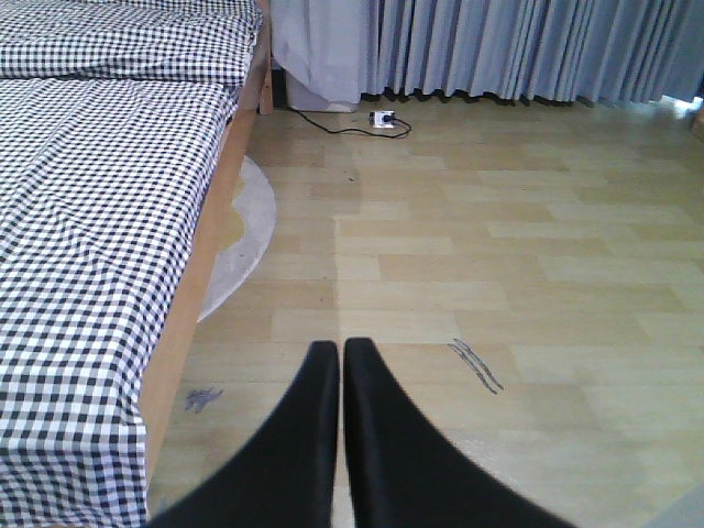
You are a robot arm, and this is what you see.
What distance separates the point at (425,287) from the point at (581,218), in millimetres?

737 millimetres

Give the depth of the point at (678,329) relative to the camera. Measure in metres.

1.506 metres

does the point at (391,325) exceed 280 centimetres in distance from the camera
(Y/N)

N

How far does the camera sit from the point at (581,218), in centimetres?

196.3 centimetres

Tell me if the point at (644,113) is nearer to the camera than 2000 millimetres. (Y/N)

N

